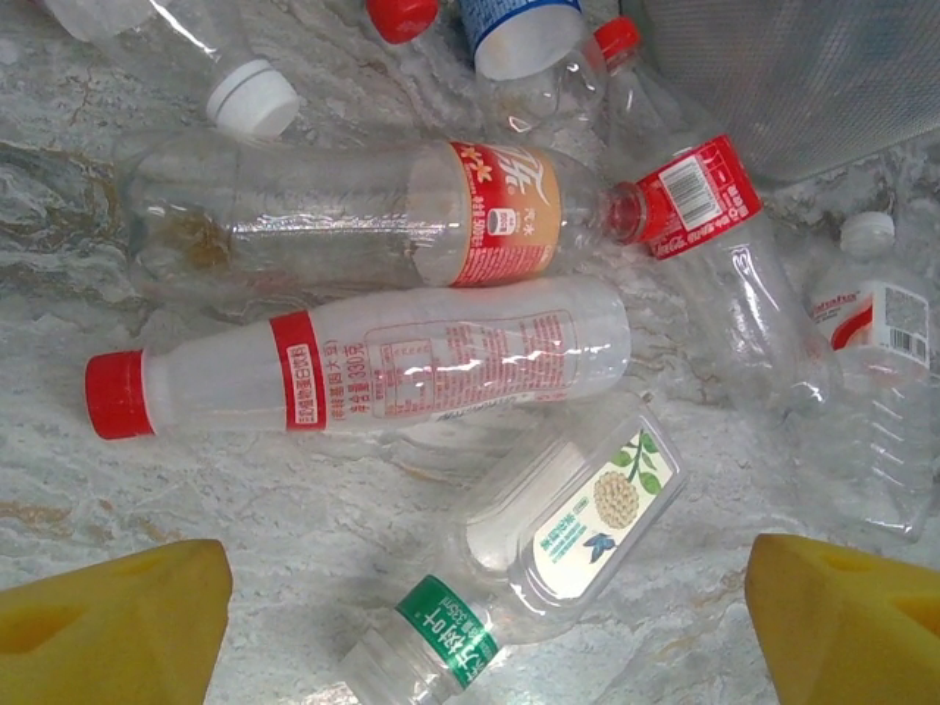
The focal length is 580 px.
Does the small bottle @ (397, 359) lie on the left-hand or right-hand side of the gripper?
left
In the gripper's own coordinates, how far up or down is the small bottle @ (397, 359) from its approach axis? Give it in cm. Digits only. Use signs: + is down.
2.0
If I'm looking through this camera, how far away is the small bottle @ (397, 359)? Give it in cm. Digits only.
20.8
